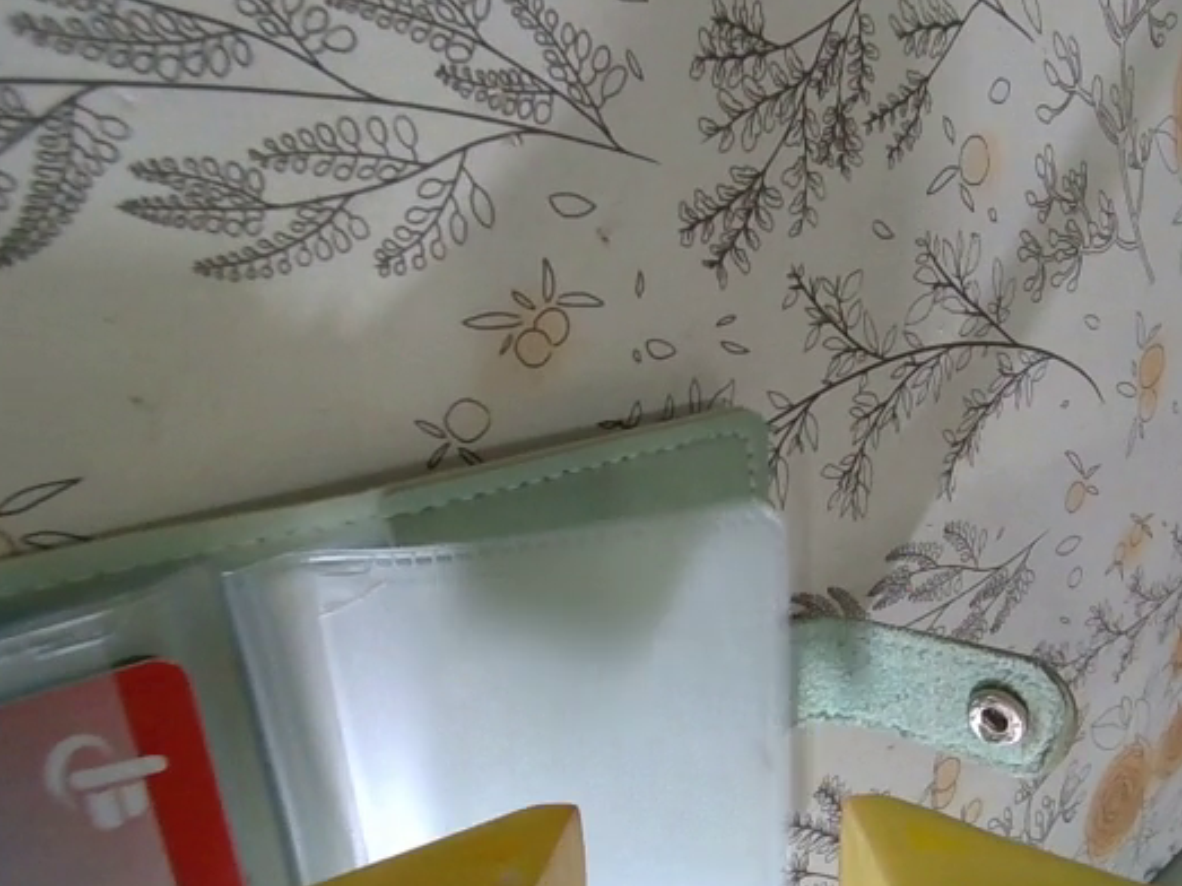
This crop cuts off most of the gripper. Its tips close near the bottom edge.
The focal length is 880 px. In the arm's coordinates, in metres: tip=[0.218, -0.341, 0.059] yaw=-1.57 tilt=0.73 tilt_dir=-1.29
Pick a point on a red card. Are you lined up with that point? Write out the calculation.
Red card: at (102, 769)
Spot straight below the gripper: (545, 728)
Error right in the picture ≈ -0.049 m
Error up in the picture ≈ 0.015 m, ignoring height (the point only appears below the landing spot because of the viewpoint)
Picture right, in the arm's axes = (cos(yaw), sin(yaw)) = (cos(-1.57), sin(-1.57)) = (0.001, -1.000)
Picture up, in the arm's axes = (-sin(yaw), cos(yaw)) = (1.000, 0.001)
Move = error right × picture right + error up × picture up = -0.049 × (0.001, -1.000) + 0.015 × (1.000, 0.001) = (0.015, 0.049) m
Target = tip + move = (0.218, -0.341) + (0.015, 0.049) = (0.233, -0.292) m
Length of the move = √(0.015² + 0.049²) = 0.051 m
Lined up (within 0.02 m)? 0.051 ≥ 0.02, so no
